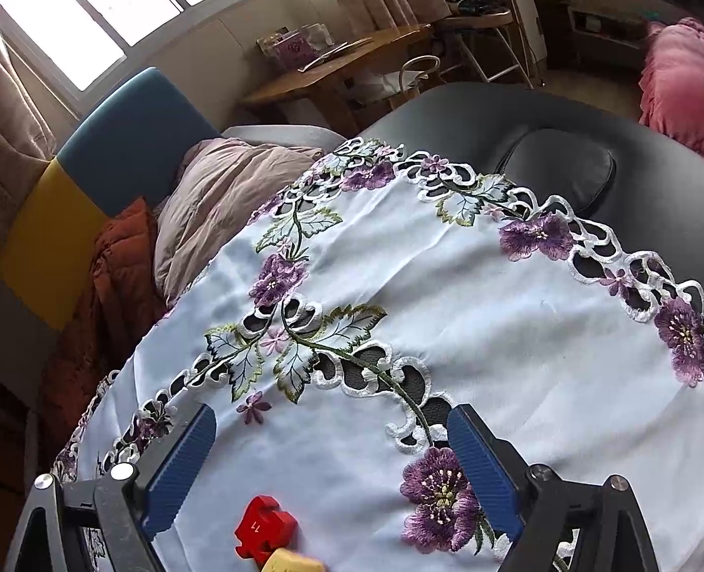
The depth of the spot at 376,312 is 8.7in.
Seen from the camera, the spot at 447,219 lies at a depth of 9.6in.
The Euclidean distance from the spot at 583,219 to the spot at 447,219 measures 4.6in.
Weighing the spot at 404,292 against the spot at 134,175 for camera distance, the nearer is the spot at 404,292.
From where the picture was taken, the spot at 583,219 is about 7.6in away.
Measured from the camera, the spot at 173,330 is 12.6in away.
From the spot at 134,175 to the spot at 404,292 it is 31.3in.
